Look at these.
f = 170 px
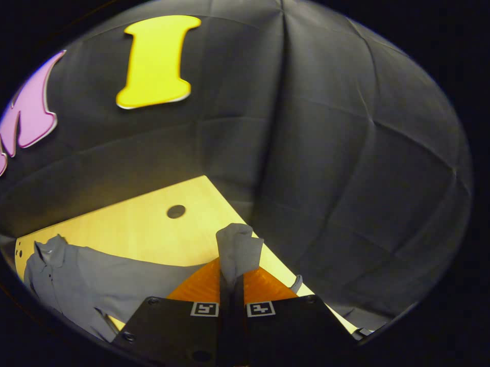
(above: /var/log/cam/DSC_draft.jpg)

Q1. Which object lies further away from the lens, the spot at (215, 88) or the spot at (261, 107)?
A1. spot at (261, 107)

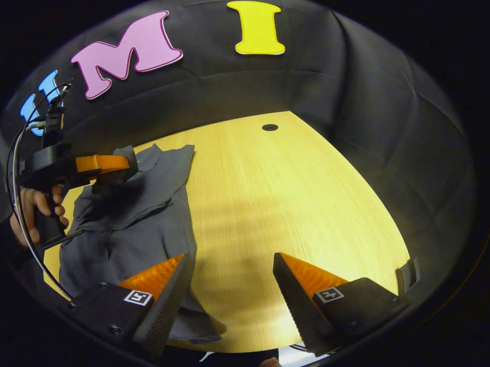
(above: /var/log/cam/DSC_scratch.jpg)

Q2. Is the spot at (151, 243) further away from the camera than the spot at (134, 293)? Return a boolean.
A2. true

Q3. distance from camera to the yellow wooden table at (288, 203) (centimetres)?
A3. 29.4

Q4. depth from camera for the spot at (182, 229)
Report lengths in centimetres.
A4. 26.9

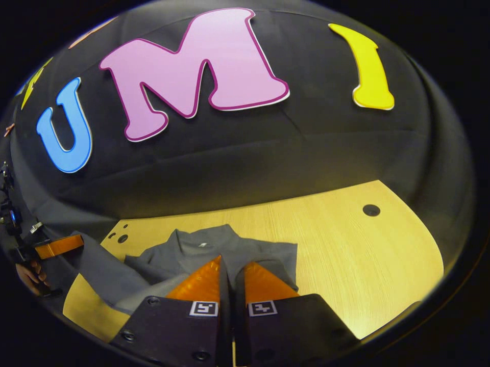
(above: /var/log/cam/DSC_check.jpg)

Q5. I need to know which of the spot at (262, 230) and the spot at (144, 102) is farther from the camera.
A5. spot at (262, 230)

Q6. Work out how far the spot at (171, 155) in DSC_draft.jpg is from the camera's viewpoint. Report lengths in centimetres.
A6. 44.0

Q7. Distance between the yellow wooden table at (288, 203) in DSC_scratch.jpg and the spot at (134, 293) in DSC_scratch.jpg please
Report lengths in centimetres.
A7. 27.9

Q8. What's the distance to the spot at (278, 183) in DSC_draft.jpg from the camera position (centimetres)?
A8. 58.1

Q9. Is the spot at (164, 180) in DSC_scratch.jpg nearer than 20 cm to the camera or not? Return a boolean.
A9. false

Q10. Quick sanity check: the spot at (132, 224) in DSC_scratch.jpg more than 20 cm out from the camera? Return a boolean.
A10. true

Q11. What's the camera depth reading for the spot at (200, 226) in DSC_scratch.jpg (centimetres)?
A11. 28.3

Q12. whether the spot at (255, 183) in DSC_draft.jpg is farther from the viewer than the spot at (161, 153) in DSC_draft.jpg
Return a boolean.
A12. true

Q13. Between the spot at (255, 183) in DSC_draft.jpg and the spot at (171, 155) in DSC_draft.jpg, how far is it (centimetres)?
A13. 35.0

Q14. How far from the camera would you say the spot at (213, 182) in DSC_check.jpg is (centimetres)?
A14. 41.9

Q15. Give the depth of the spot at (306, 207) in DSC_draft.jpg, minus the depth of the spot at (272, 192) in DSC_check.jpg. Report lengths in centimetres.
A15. 8.3

